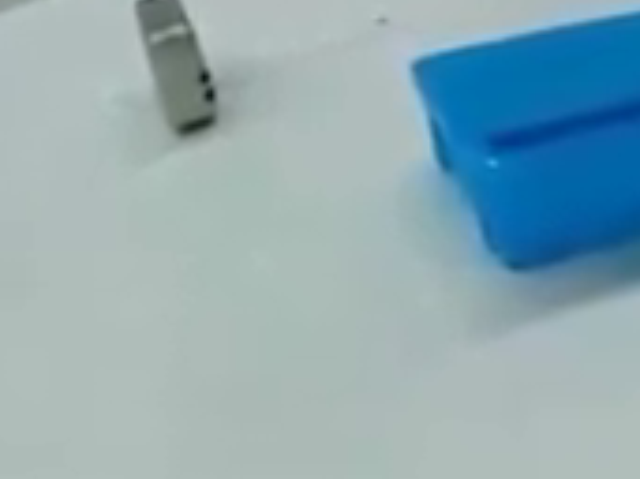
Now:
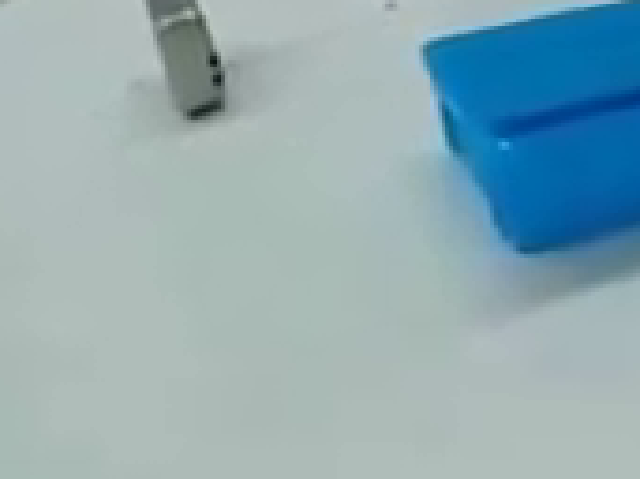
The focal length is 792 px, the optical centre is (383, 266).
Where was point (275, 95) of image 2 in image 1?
[266, 111]
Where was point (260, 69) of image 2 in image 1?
[251, 85]
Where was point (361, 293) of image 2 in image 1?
[350, 309]
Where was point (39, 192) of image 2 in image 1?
[30, 207]
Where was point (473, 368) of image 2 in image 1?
[462, 384]
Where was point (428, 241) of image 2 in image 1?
[417, 257]
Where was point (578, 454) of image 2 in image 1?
[566, 470]
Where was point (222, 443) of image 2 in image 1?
[212, 458]
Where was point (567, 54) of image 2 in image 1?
[556, 70]
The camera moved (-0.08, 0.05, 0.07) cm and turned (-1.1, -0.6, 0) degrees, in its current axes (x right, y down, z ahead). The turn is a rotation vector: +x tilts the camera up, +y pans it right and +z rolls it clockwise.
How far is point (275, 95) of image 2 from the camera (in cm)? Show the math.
In image 1: (266, 111)
Lens distortion: small
Without the rotation = (266, 111) rotated by (1.1, 0.6, 0) degrees = (274, 95)
Disparity in x = 274 - 275 = -1 px, too small to triangulate
Estimated depth: about 48.3 cm
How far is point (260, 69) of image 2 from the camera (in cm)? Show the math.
In image 1: (251, 85)
Lens distortion: too large to triangulate
Estimated depth: about 52.6 cm
